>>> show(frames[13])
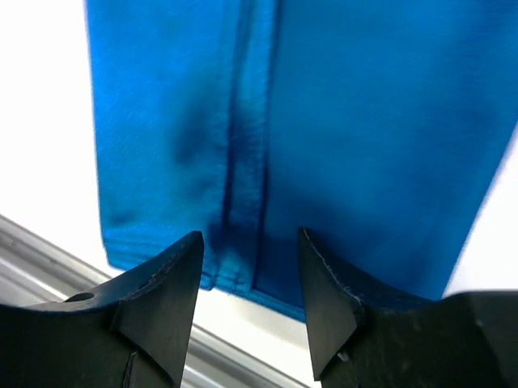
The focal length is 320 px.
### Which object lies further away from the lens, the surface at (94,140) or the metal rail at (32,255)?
metal rail at (32,255)

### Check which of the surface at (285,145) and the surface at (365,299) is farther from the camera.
surface at (285,145)

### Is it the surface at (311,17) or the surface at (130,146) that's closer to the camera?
surface at (311,17)

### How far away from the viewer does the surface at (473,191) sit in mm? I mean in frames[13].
118

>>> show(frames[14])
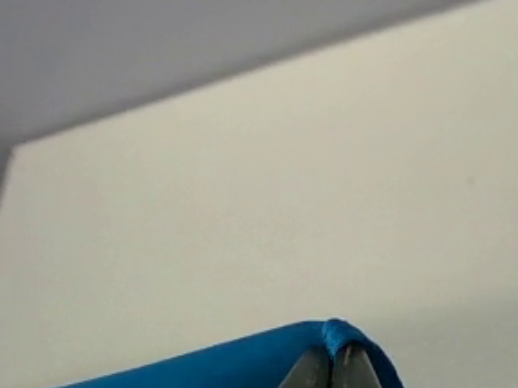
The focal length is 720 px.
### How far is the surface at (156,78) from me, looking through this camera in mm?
853

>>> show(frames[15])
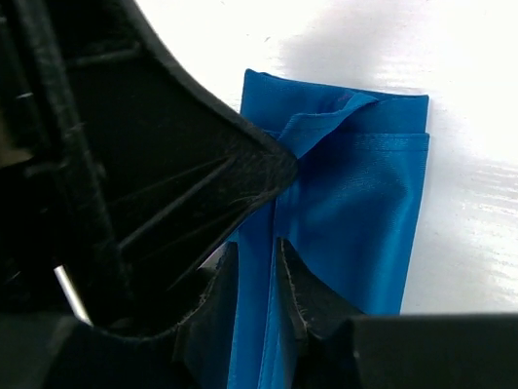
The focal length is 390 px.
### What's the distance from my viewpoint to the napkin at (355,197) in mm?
153

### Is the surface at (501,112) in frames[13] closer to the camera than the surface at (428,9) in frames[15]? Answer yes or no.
Yes.

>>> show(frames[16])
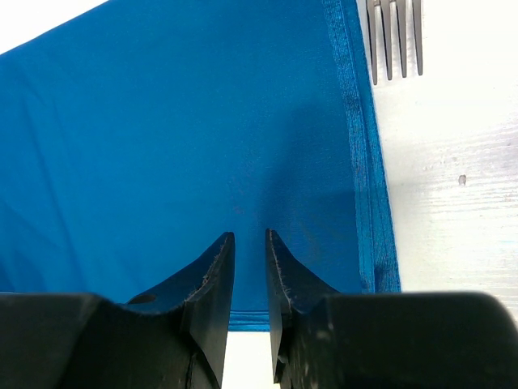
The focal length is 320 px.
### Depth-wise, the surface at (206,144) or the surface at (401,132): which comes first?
surface at (401,132)

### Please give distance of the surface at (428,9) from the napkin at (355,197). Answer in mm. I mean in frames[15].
76

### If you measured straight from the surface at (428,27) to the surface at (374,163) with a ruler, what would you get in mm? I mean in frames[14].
156

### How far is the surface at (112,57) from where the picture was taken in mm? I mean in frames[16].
222

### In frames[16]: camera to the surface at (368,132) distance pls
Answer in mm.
176

